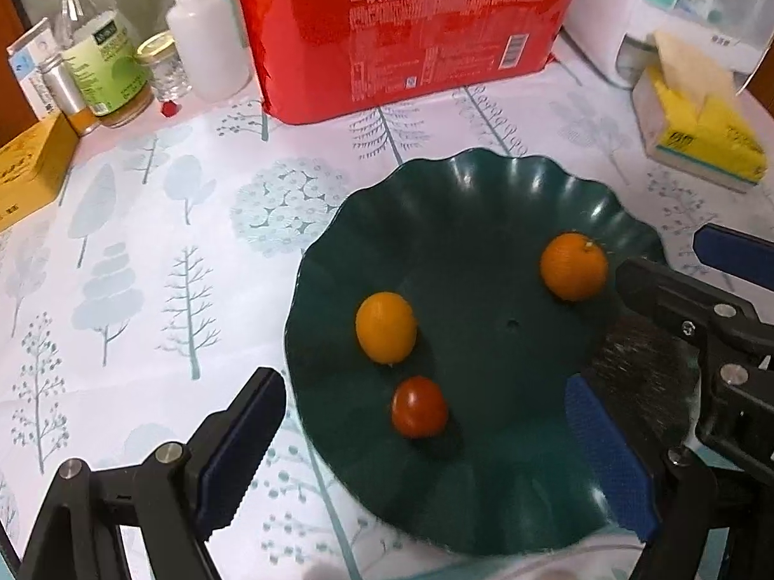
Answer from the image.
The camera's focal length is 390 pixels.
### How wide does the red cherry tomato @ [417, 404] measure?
1.0 in

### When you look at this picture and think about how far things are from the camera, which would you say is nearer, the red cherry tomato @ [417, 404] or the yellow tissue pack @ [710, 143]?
the red cherry tomato

